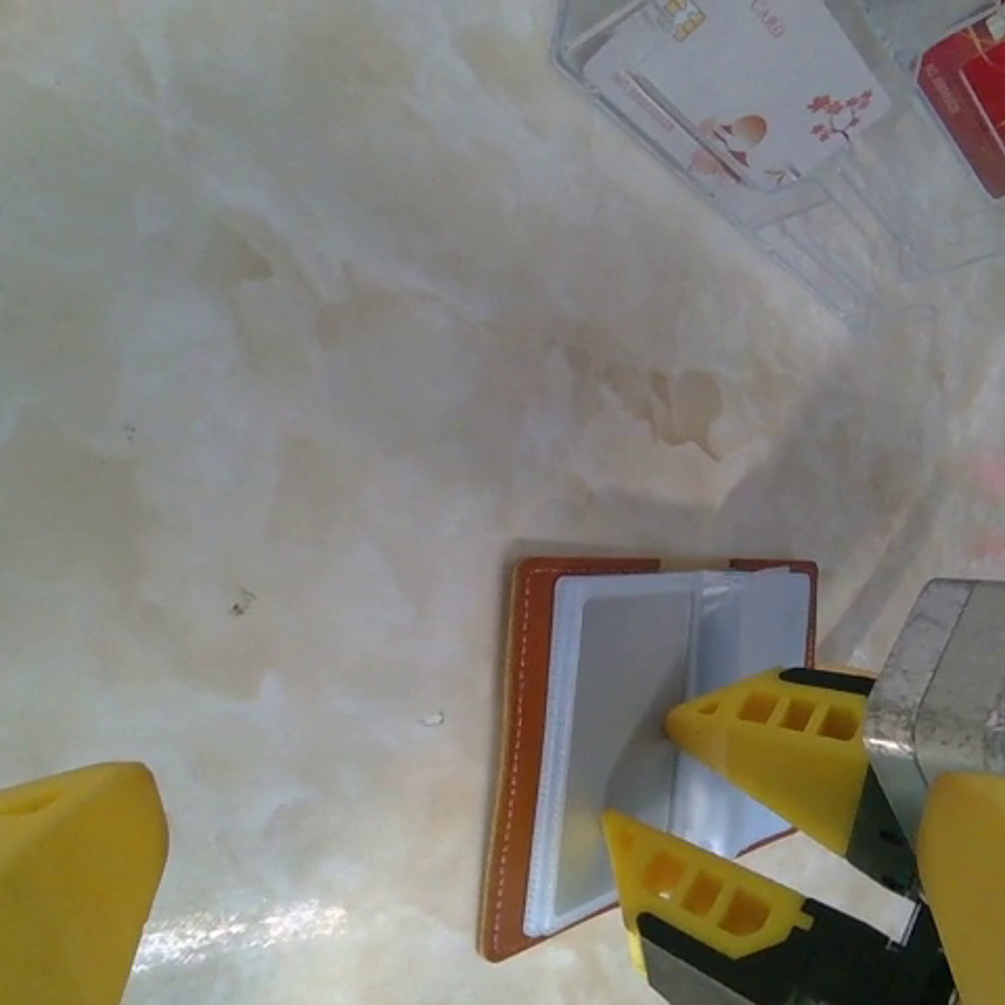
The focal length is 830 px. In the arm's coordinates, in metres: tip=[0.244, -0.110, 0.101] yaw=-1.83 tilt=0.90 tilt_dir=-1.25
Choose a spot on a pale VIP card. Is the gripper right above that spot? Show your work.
Pale VIP card: pixel (750, 88)
Spot straight below the gripper: (198, 684)
Offset right in the image ≈ 0.141 m
Offset up in the image ≈ 0.153 m
Image right, in the arm's axes = (cos(yaw), sin(yaw)) = (cos(-1.83), sin(-1.83)) = (-0.256, -0.967)
Image up, in the arm's axes = (-sin(yaw), cos(yaw)) = (0.967, -0.256)
Move = offset right × image right + offset up × image up = 0.141 × (-0.256, -0.967) + 0.153 × (0.967, -0.256) = (0.112, -0.176) m
Goal = tip + move = (0.244, -0.110) + (0.112, -0.176) = (0.356, -0.286) m
Distance to move = √(0.112² + (-0.176)²) = 0.209 m
Lined up (within 0.02 m)? 0.209 ≥ 0.02, so no
